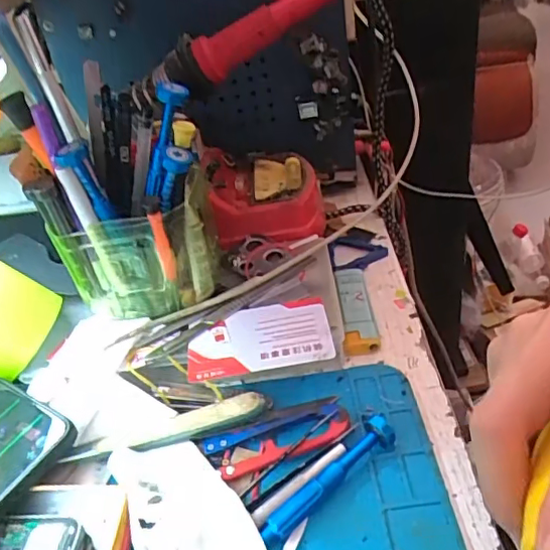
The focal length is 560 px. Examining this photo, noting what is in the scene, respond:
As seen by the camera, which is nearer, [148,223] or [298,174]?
[148,223]

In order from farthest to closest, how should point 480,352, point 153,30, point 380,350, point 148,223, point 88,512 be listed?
point 480,352, point 153,30, point 380,350, point 148,223, point 88,512

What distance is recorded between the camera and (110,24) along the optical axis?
1.328 feet

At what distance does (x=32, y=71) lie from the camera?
0.283 meters

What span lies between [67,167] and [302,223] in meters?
0.177

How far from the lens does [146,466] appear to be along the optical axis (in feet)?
0.961

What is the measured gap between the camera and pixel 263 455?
0.295 meters

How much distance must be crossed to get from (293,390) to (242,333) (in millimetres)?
46

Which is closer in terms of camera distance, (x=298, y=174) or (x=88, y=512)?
(x=88, y=512)

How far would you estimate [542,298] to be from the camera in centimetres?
145.6

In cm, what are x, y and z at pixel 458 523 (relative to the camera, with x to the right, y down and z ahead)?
(8.5, 11.5, 26.1)

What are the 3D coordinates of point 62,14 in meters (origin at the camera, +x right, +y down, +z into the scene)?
(-0.147, -0.180, 0.390)

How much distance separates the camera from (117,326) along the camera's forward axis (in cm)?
35.7

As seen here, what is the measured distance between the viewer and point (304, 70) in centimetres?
43.3

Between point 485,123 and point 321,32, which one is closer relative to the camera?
point 321,32

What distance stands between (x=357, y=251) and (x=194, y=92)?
168 mm

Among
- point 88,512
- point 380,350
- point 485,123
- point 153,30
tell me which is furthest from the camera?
point 485,123

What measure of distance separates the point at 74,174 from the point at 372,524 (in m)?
0.229

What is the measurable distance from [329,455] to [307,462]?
0.012 metres

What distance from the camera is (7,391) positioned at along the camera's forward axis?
31.6cm

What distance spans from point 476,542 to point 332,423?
0.287 ft

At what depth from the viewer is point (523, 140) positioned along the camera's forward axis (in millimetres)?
2286

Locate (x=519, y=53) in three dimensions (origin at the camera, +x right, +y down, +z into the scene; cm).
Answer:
(81.1, -73.4, 187.2)
